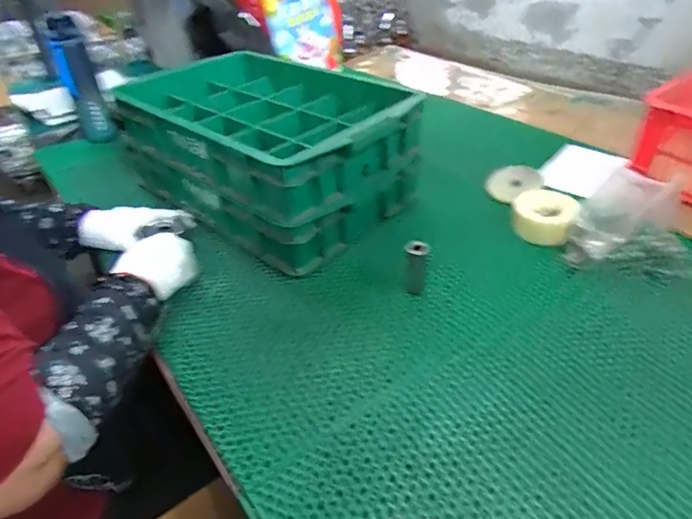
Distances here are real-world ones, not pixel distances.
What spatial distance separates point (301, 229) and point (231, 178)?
0.20 metres

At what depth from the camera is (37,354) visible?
493mm

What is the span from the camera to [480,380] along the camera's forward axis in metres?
0.57

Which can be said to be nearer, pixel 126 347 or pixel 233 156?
pixel 126 347

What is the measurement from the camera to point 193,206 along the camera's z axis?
2.879 feet

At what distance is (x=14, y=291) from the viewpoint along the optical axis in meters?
0.53

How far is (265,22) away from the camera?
131.0 cm

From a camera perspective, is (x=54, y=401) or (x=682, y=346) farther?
(x=682, y=346)

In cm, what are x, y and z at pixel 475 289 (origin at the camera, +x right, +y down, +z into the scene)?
(18.7, 4.4, 68.7)

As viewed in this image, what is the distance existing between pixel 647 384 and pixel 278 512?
1.426 feet

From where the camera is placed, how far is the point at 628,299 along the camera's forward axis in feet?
2.10

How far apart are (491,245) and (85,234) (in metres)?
0.66

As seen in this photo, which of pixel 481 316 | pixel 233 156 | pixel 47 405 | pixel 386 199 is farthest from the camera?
pixel 386 199

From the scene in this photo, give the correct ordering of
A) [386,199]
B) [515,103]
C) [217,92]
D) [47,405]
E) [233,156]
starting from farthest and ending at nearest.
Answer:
[515,103] → [217,92] → [386,199] → [233,156] → [47,405]

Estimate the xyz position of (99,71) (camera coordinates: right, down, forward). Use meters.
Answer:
(-0.816, -0.622, 1.597)

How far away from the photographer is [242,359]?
611mm

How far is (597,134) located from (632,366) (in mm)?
693

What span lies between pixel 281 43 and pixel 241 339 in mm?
948

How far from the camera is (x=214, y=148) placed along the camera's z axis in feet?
2.41

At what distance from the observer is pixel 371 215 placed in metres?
0.81

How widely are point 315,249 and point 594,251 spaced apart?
1.363ft

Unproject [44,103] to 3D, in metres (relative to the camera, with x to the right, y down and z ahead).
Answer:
(-0.829, -0.430, 1.329)

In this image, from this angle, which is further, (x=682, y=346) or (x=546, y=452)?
(x=682, y=346)
